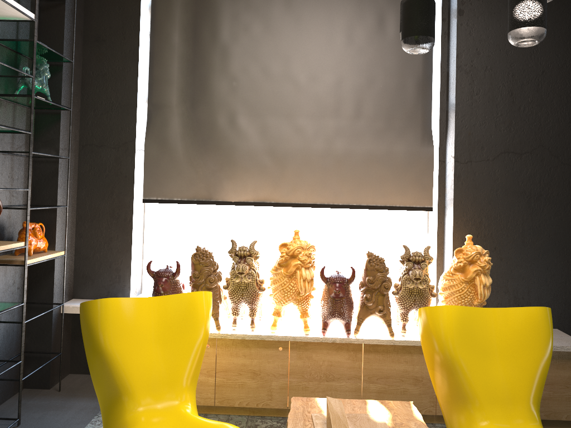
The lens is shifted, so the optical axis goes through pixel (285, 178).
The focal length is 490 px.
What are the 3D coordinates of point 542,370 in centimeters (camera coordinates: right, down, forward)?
(121, 90, 231)

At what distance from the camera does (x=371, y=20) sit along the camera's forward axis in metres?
3.72

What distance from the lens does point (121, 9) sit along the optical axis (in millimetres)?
3776

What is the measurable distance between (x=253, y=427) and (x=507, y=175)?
7.71 ft

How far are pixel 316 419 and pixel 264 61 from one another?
97.3 inches

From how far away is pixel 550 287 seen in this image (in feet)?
11.2

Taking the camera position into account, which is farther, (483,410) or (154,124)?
(154,124)

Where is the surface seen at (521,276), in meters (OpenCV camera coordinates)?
(1.64, 0.68, 3.42)

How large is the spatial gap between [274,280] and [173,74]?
5.80 feet

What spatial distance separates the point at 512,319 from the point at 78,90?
3270mm

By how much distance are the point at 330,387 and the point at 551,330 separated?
133cm

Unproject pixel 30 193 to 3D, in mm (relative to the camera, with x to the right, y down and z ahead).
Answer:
(-1767, 103, 3424)

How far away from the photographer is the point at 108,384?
7.44 ft

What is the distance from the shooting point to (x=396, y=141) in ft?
12.1

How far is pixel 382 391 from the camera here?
3039 mm

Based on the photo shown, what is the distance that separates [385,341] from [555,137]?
186 centimetres

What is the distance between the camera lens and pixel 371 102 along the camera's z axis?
3705mm

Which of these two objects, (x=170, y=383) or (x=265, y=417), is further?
(x=265, y=417)

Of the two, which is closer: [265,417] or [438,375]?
[438,375]

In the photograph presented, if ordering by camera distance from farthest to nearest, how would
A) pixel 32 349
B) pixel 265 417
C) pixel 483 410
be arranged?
pixel 32 349, pixel 265 417, pixel 483 410

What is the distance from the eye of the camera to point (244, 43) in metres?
3.73

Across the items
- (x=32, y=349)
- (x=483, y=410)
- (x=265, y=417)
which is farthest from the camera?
(x=32, y=349)

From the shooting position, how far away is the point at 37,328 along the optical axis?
3.43 meters
